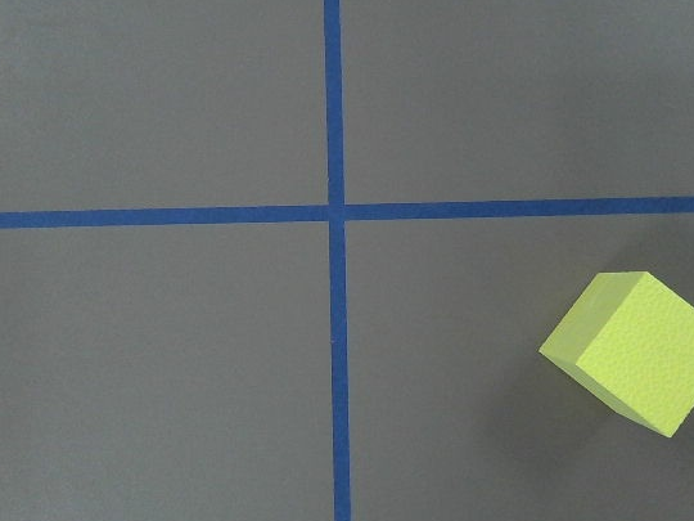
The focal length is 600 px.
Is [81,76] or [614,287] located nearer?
[614,287]

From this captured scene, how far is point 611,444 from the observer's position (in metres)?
0.365

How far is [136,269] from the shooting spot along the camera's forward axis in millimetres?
373

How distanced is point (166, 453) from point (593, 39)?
369 mm

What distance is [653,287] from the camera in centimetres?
30.4

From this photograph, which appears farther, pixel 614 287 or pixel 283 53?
pixel 283 53

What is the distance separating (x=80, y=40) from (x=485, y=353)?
0.320 meters

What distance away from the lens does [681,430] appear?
0.364 metres

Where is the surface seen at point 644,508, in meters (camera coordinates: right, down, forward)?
(0.182, 0.152, 0.364)

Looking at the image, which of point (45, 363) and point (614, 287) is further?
point (45, 363)

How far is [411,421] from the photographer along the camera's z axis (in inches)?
14.49

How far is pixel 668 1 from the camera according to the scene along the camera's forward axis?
367mm

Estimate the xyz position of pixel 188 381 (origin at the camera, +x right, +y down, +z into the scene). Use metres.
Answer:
(-0.098, 0.075, 0.371)

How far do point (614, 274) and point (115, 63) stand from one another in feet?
1.076

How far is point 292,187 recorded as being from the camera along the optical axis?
37.1 cm

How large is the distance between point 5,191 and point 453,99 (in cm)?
28.6

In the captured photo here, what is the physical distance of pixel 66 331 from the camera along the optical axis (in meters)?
0.373

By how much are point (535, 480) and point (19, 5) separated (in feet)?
1.437

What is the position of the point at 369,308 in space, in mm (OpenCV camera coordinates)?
(14, 29, 369)

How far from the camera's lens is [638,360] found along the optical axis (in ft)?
0.993

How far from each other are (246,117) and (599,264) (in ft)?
0.777
